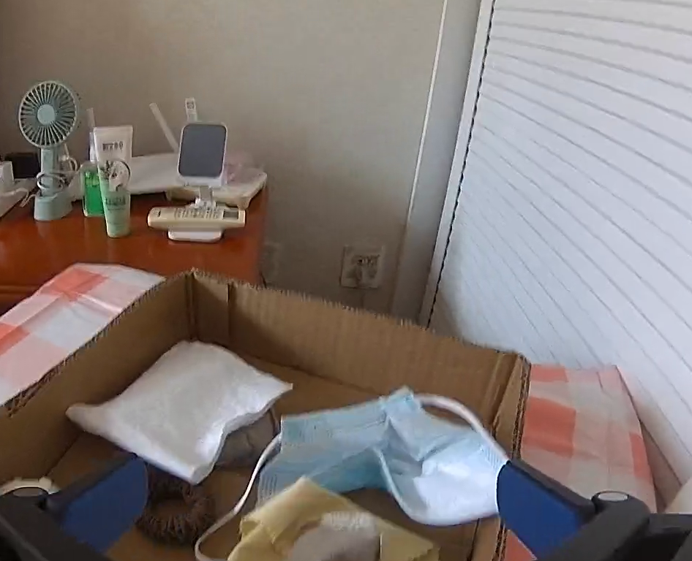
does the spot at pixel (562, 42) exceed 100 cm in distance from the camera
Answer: no
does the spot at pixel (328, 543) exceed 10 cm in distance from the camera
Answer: yes
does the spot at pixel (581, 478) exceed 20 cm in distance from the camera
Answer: yes
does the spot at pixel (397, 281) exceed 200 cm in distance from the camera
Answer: no
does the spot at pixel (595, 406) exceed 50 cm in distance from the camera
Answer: no
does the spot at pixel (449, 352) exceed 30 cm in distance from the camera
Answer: yes
